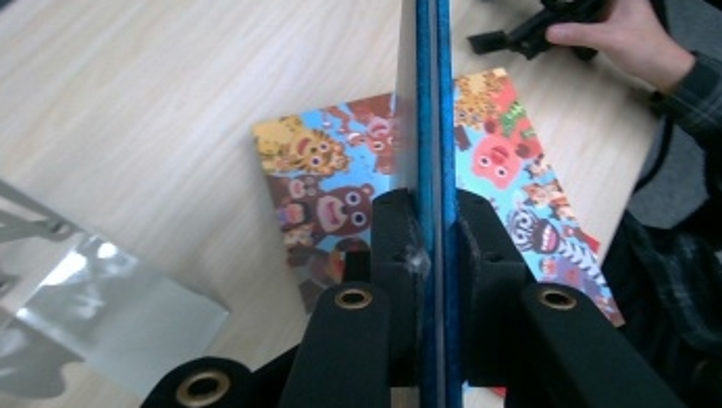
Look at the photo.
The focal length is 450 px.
- In the actual world, the narrow blue strip near column 427, row 103 is how far from the spot at column 383, row 350? Give it in centimeters.
- 5.6 centimetres
- What's the range from the camera to the narrow blue strip near column 427, row 103? Give it in centimeters.
- 9.6 centimetres
- Let me know the depth of the spot at column 558, row 55. Give it in centimeters.
- 50.0 centimetres
- So how far is the spot at column 558, row 55 from the spot at column 308, row 82? Give it in centimeters.
- 28.6 centimetres
